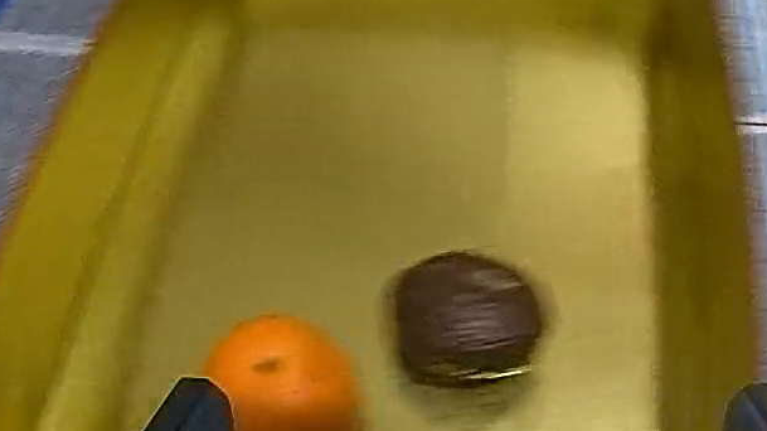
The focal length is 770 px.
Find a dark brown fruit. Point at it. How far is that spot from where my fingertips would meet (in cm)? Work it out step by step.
Where the fingertips would meet: pixel (471, 381), depth ≈ 13.1 cm
Dark brown fruit: pixel (467, 315), depth ≈ 17.7 cm
Ahead = object depth - fingertip depth = 17.7 - 13.1 = 4.6 cm
Right of the fingertips ≈ -0.1 cm
Down from the fingertips ≈ -0.4 cm
Total distance = sqrt(ahead^2 + right^2 + down^2) = sqrt(4.6^2 + (-0.1)^2 + (-0.4)^2) = 4.6 cm
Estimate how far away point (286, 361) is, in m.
0.17
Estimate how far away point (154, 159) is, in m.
0.23
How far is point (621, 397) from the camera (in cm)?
19.5
